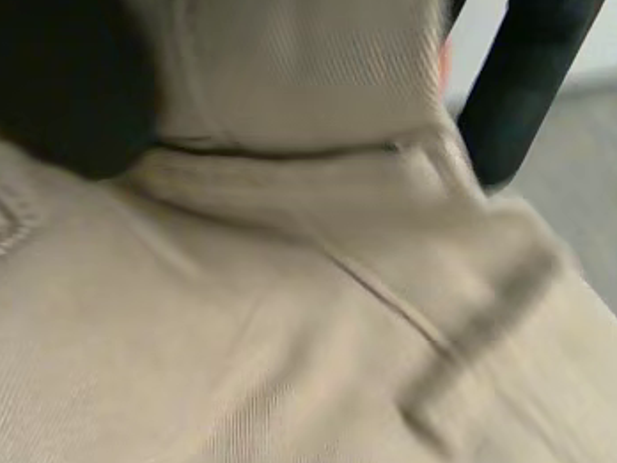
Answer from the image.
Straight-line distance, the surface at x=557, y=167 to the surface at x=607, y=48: 17 cm.
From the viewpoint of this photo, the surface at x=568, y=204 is 77 cm away.
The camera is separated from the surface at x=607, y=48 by 84 cm.
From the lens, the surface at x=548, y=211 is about 77 cm away.
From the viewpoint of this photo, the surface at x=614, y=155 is 79 cm away.
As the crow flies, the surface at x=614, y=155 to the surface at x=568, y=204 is 8 cm.
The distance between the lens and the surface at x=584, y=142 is 81 cm.
